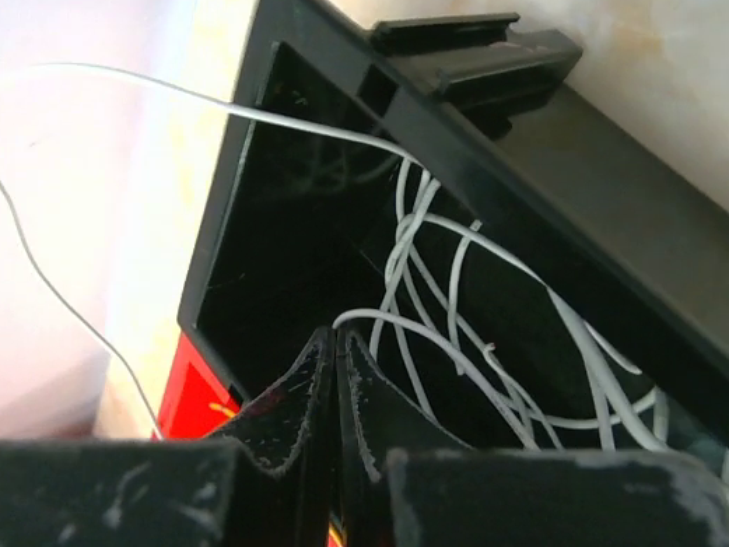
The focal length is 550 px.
- What distance separates the spot at x=560, y=83 from the camera in centimetres?
- Around 14.4 cm
- What distance is the spot at x=153, y=368 from the camera at in centimetres?
- Around 44.3 cm
- Of the spot at x=265, y=27 and the spot at x=642, y=53, which sits deeper in the scene?
- The spot at x=642, y=53
- How much distance lies between the spot at x=642, y=53 and the spot at x=361, y=104, point to point in centimetres?
- Around 8.2 cm
- How far does the camera sit from the spot at x=60, y=95 in centimetres?
- Around 26.3 cm
- Work out how far the spot at x=65, y=118 is from the spot at x=153, y=368. (in centimetres)
- Around 23.1 cm
